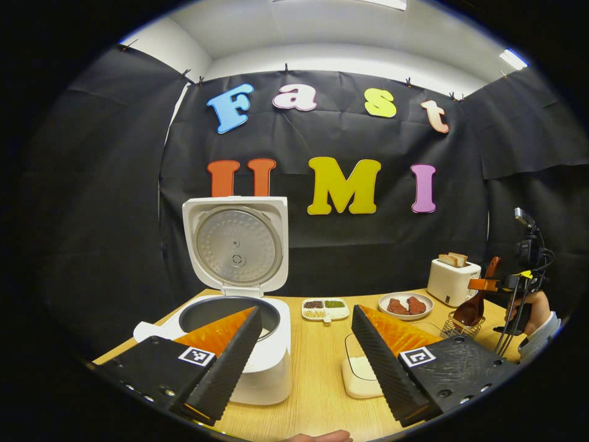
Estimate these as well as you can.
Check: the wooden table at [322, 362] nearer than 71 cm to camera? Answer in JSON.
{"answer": true}

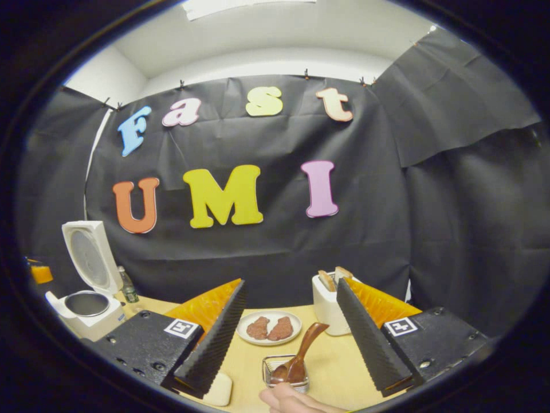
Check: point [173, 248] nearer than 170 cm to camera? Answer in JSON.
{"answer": true}

